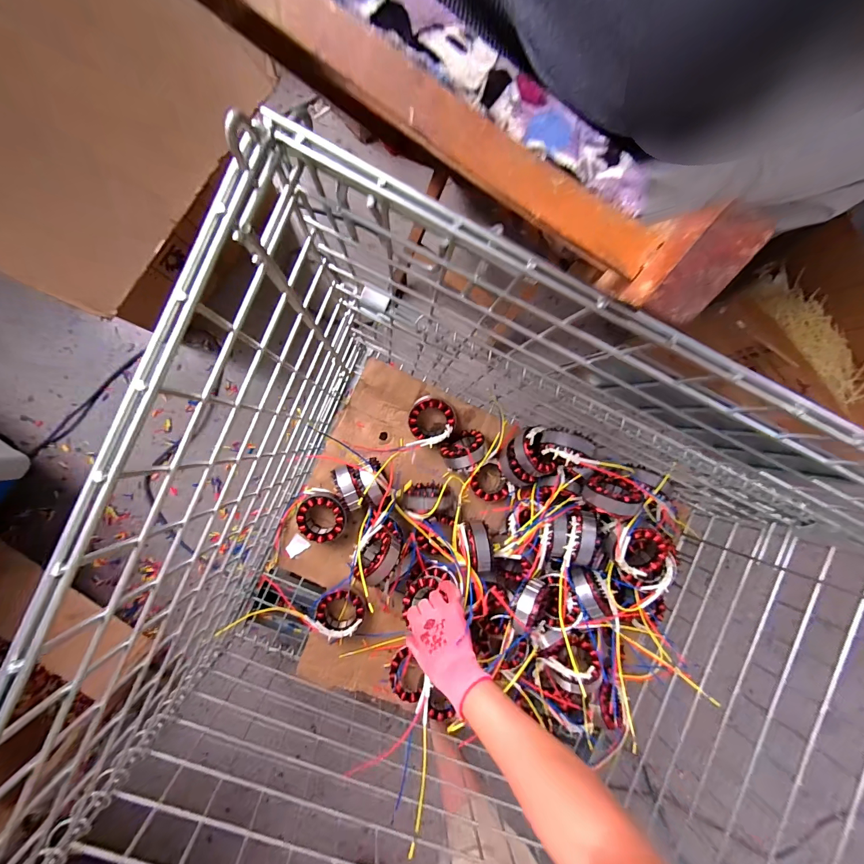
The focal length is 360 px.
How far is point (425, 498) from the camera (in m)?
0.635
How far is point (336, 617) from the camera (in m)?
0.634
